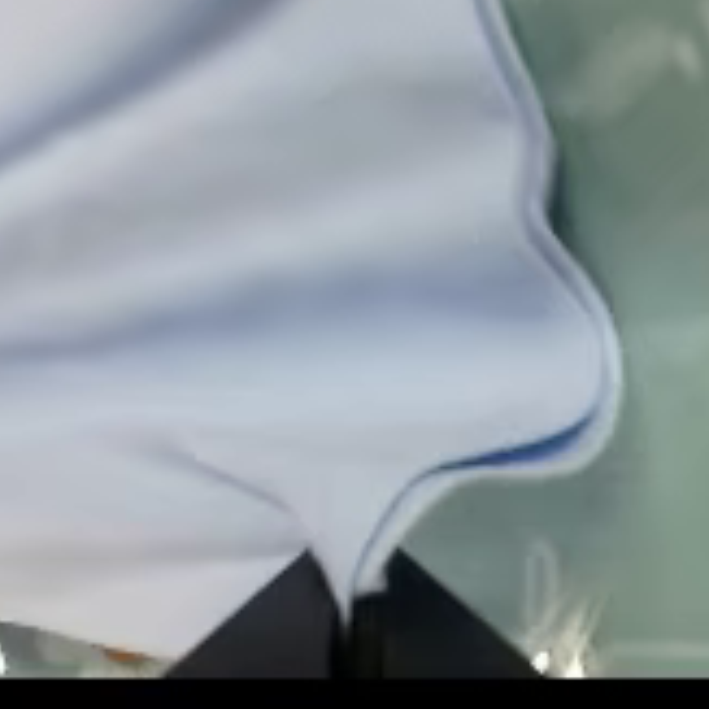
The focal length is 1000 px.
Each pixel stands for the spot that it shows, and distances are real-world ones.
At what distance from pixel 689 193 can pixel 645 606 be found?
0.325ft

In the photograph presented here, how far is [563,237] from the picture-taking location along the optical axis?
20.8 cm

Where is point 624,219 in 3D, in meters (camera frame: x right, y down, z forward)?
(0.054, -0.027, 0.199)

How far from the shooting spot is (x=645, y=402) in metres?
0.21

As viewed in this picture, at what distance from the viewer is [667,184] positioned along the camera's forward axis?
0.629ft

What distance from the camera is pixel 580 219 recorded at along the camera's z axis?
0.670 feet

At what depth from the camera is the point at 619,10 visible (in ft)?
0.60

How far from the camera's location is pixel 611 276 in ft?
0.67

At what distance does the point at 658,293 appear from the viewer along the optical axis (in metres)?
0.20

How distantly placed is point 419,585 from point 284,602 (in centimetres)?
2.4

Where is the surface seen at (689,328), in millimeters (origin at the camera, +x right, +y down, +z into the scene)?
(67, -5, 201)

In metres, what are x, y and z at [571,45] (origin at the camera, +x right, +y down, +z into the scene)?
(0.041, -0.059, 0.191)

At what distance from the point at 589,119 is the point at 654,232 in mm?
26

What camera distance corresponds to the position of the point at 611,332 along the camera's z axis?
0.21 metres

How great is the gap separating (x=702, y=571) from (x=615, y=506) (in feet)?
0.07

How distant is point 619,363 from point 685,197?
0.126 ft

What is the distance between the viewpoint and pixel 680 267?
0.20 m
